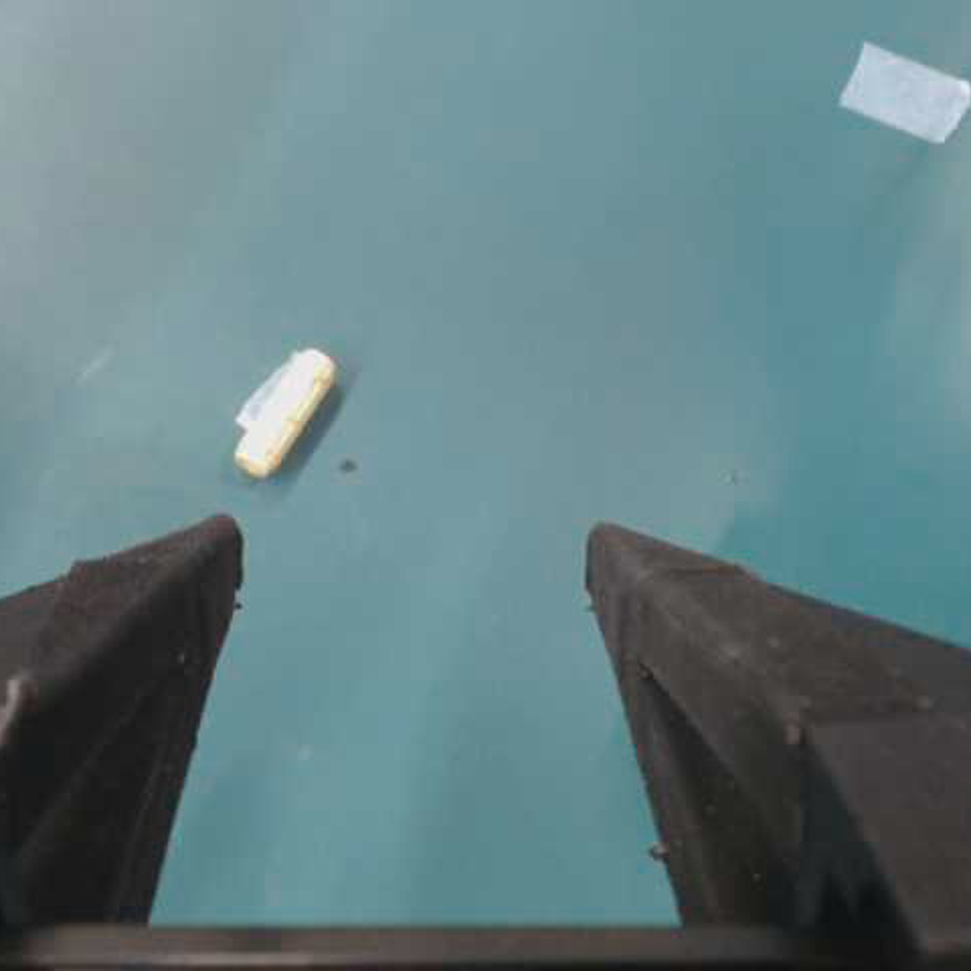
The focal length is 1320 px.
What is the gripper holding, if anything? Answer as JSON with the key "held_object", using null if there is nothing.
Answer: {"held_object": null}
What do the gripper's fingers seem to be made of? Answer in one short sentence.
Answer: They seem to be made of black plastic or rubber.
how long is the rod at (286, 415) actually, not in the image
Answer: roughly 1.1 inches
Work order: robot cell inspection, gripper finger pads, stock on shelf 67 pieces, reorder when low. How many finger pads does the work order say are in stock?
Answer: 67 pieces
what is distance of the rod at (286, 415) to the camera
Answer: roughly 9.4 inches
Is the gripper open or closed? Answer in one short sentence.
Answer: The gripper is open.
